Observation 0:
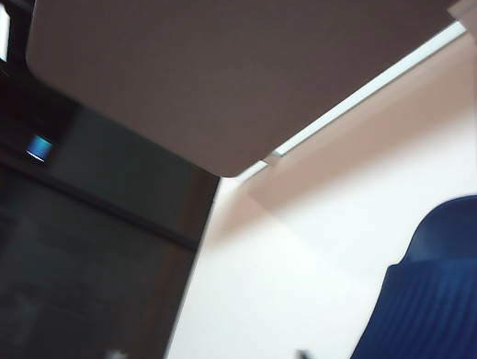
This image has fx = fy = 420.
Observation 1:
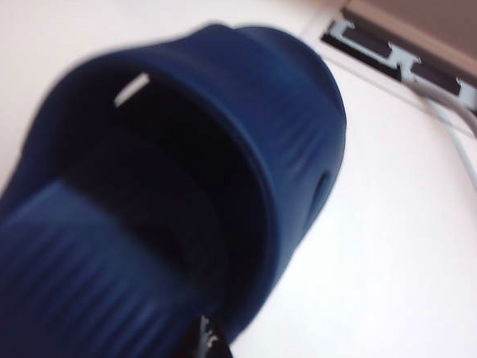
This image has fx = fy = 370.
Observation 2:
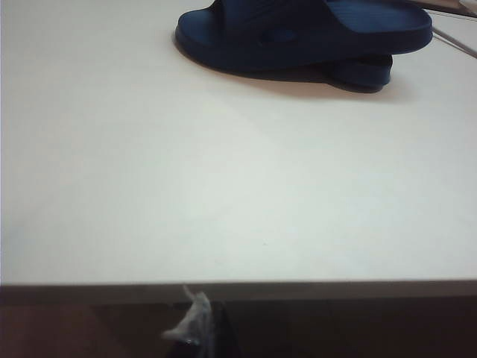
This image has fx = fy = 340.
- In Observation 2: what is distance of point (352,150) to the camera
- 11.5 inches from the camera.
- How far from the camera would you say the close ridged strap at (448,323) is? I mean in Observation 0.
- Estimated at 6.9 inches.
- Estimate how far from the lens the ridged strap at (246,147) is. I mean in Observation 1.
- That's 4.4 inches.
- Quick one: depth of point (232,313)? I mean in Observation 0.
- It's 19.9 inches away.
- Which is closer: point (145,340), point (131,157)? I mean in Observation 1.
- Point (145,340) is closer.
